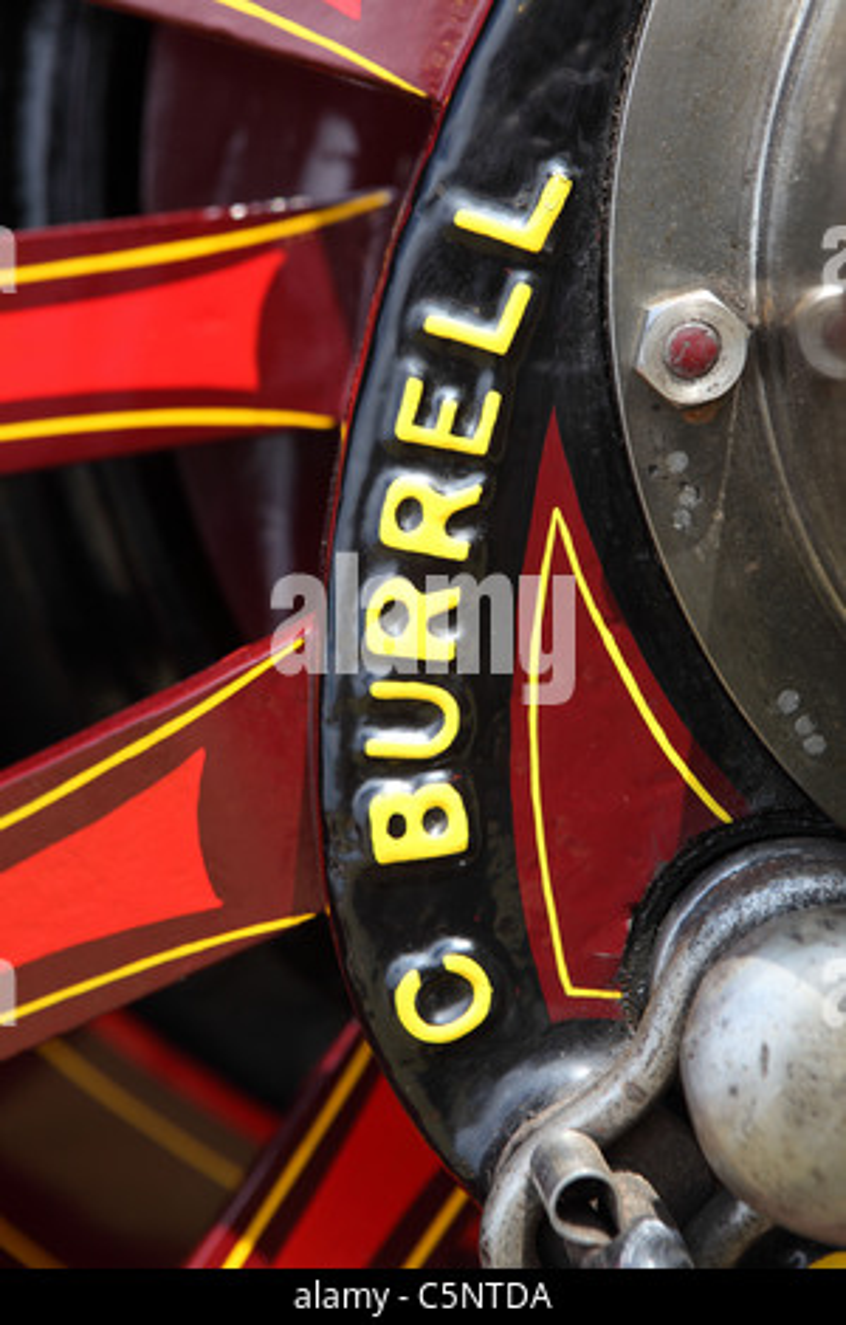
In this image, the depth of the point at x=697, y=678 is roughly 71.9 centimeters.
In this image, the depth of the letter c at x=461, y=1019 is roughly 71.8 centimeters.
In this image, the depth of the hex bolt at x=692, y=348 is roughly 68.2 centimeters.
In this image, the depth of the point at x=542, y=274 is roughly 69.2 centimeters.
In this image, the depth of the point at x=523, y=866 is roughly 72.2 centimeters.
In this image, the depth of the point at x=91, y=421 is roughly 74.7 centimeters.
